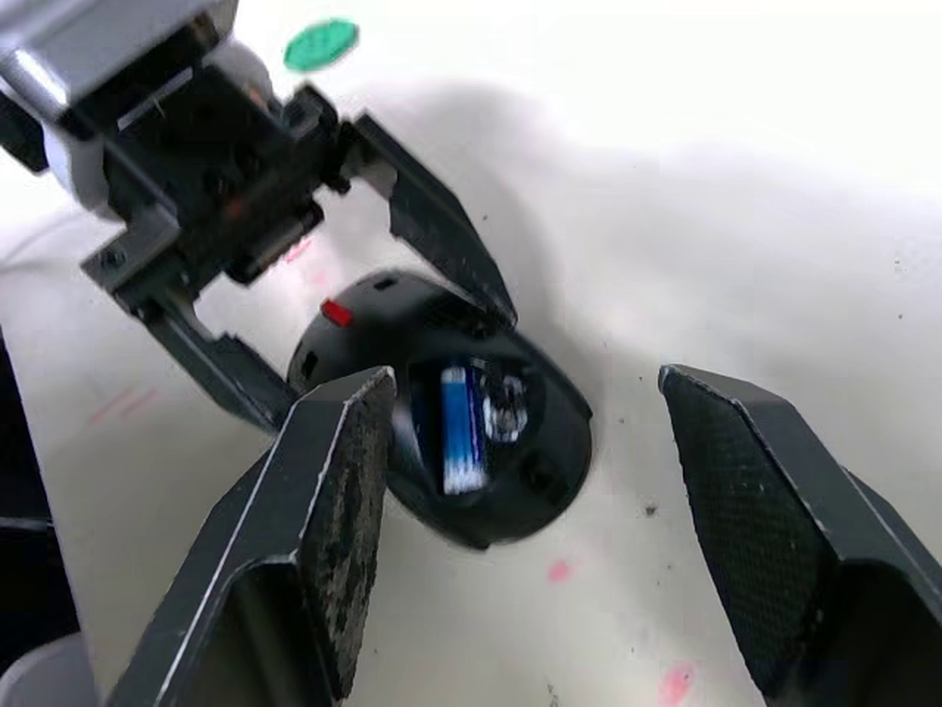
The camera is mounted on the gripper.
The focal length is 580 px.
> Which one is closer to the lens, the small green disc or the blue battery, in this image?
the blue battery
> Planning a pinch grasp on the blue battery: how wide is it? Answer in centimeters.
1.0 cm
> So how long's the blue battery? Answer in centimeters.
3.3 cm
